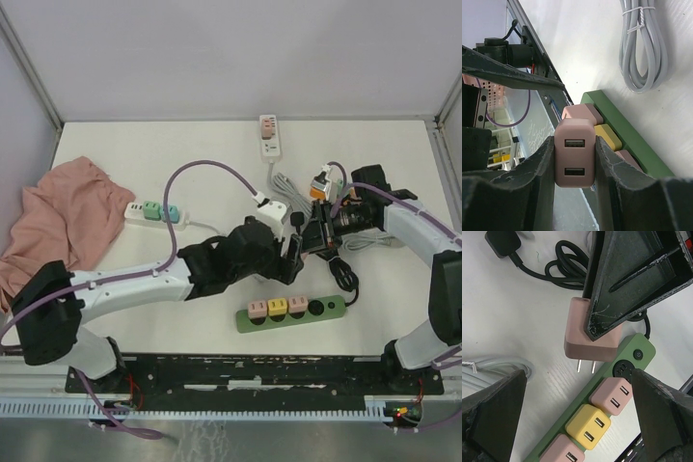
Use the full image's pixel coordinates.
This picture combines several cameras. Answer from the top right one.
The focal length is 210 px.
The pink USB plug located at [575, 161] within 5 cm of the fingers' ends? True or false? true
